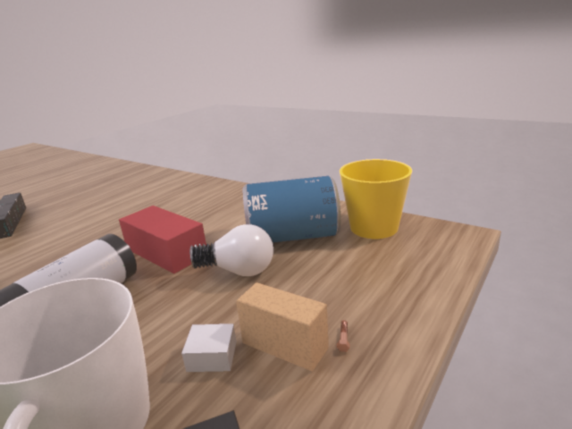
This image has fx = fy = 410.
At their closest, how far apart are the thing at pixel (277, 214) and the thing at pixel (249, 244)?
0.007 m

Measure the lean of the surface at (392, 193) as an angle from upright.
10 degrees

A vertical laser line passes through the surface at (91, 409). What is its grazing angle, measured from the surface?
4 degrees

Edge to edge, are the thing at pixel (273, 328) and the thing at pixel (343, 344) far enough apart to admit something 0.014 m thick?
No

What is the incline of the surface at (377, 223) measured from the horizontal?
81 degrees

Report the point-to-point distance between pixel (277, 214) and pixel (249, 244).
0.065 m

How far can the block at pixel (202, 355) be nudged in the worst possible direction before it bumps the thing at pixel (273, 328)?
0.006 m

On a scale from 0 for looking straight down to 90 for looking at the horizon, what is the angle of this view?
65 degrees

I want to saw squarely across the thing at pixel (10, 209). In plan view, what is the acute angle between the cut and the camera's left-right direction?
19 degrees

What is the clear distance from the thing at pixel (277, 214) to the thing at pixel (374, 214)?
0.008 m

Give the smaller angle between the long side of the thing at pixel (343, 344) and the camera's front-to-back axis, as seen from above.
11 degrees

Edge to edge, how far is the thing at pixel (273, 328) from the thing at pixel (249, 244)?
0.061 m

